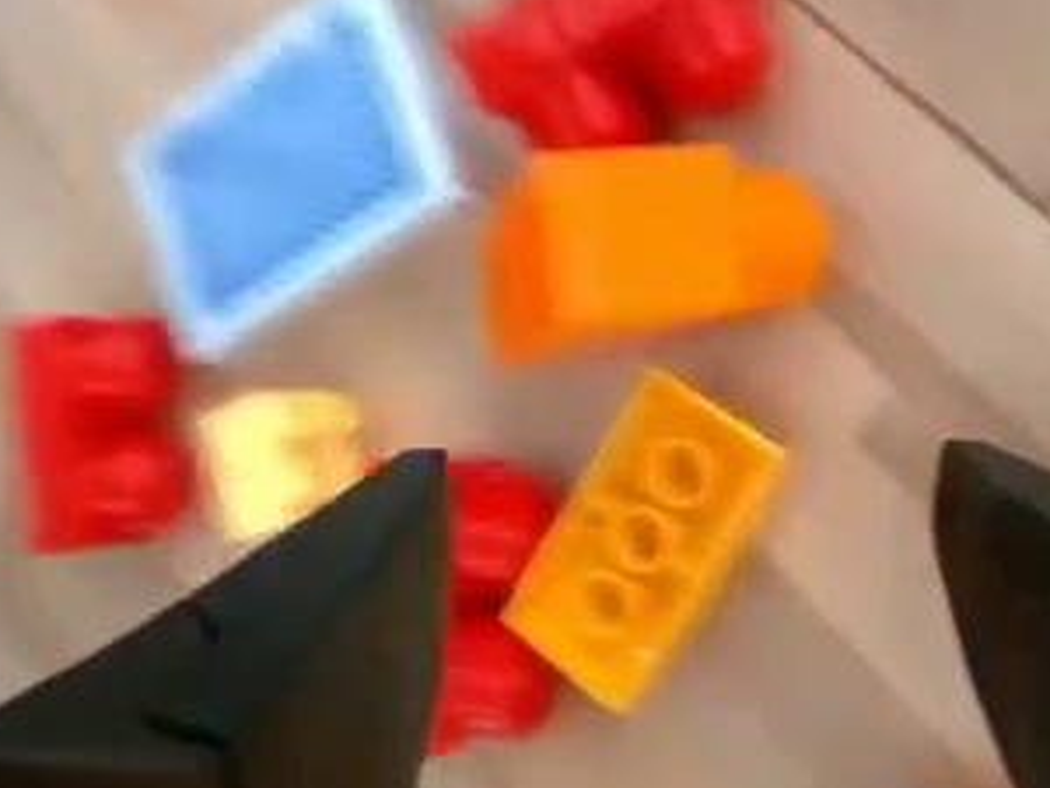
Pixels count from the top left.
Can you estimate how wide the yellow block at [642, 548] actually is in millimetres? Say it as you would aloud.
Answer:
thirty-five millimetres
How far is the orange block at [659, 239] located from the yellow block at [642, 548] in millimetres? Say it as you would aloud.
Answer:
sixty-five millimetres
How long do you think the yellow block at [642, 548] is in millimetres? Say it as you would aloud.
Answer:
sixty-four millimetres
